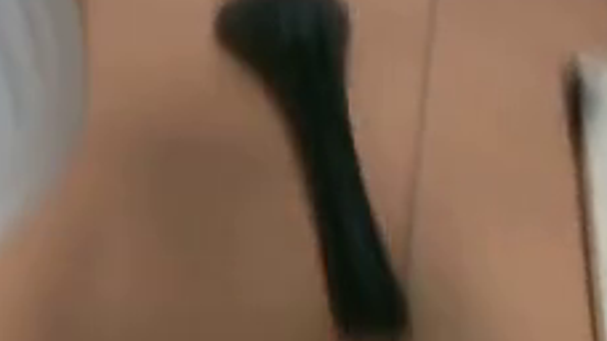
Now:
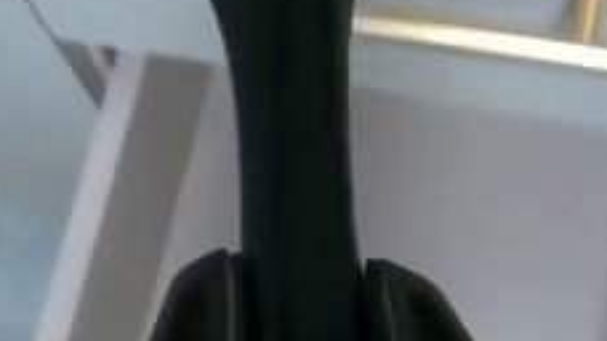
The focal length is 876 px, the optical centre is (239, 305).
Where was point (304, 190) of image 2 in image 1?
moved
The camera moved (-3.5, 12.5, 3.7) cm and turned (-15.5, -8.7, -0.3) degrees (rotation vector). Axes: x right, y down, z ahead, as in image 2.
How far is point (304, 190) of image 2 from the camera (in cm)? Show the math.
In image 1: it moved, so can't triangulate
Depth by eye ≈ 11.5 cm
